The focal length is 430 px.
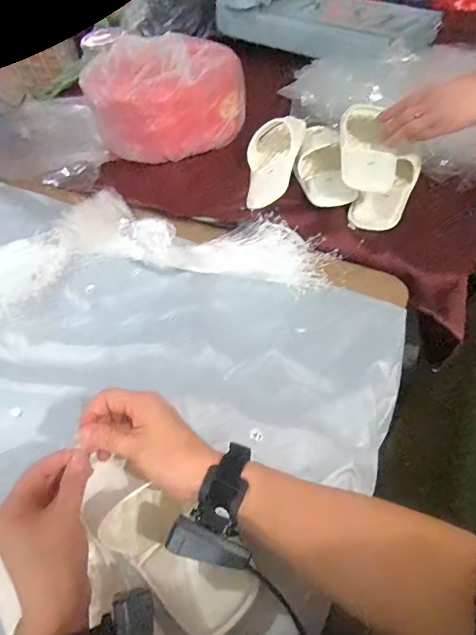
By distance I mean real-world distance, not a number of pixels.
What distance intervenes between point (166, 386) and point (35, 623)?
26.3 cm

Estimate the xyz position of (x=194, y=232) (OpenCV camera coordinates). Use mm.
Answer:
(-70, -138, 698)

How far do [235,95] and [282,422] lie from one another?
64.5cm

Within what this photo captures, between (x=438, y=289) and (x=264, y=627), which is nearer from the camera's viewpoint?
(x=264, y=627)

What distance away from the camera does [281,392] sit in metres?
0.498

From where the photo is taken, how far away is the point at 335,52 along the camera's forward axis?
97.0 centimetres

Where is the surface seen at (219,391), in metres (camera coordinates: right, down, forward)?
(-0.022, 0.087, 0.507)

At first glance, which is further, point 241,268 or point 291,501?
point 241,268

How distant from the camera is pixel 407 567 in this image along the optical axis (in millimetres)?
322

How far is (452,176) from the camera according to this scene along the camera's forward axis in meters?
0.727

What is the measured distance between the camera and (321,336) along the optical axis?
1.789 feet

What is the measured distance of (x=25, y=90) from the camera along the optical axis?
45.88 inches

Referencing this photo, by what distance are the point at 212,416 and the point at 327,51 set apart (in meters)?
0.912

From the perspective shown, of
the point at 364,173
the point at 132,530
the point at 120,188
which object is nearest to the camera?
the point at 132,530

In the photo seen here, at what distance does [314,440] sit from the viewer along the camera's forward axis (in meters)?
0.463

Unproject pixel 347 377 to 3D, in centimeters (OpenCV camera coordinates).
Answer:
(12.9, 7.1, 50.4)

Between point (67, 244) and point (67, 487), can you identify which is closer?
point (67, 487)

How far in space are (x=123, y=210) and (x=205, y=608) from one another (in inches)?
23.16

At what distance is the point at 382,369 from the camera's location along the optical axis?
0.510 m

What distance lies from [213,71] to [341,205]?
0.328 meters

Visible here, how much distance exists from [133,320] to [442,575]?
44.4 centimetres

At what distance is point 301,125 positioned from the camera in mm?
785

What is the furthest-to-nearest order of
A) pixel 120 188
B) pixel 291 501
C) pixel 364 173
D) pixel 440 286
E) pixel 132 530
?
pixel 120 188 > pixel 364 173 > pixel 440 286 > pixel 132 530 > pixel 291 501
